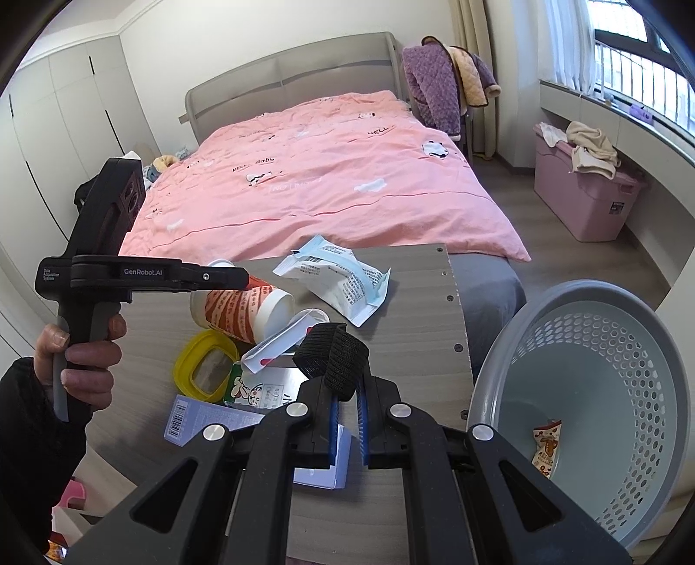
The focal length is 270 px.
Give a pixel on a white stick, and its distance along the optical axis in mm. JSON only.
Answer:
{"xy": [282, 339], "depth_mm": 208}

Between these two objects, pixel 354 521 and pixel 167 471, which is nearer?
pixel 167 471

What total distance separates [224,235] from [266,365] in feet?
1.523

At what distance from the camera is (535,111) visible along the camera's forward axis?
115.5 centimetres

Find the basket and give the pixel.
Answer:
(582,296)

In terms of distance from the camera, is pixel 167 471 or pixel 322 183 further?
pixel 322 183

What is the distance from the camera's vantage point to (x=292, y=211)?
588mm

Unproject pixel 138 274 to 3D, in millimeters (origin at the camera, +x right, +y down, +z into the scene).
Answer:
(-126, -10, 124)

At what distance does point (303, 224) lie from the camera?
1.761 ft

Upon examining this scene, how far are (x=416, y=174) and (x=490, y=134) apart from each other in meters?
1.681

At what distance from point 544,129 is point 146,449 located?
6.320 feet

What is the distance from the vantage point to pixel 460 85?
0.963m

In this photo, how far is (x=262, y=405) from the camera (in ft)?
0.580

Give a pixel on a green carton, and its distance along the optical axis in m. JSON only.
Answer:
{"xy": [243, 387], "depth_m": 0.188}

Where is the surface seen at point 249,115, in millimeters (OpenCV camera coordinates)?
(-827, -1483, 1792)

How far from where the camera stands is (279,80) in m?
1.594

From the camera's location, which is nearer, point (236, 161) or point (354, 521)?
point (354, 521)

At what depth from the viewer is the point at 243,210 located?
639 millimetres

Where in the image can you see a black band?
(332, 361)

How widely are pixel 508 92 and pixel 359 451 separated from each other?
2.127m

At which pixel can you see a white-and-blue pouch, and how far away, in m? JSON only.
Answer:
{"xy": [343, 278], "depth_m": 0.243}

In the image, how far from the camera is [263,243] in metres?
0.522

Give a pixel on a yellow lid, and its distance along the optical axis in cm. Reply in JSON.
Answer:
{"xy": [185, 370], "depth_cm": 22.8}
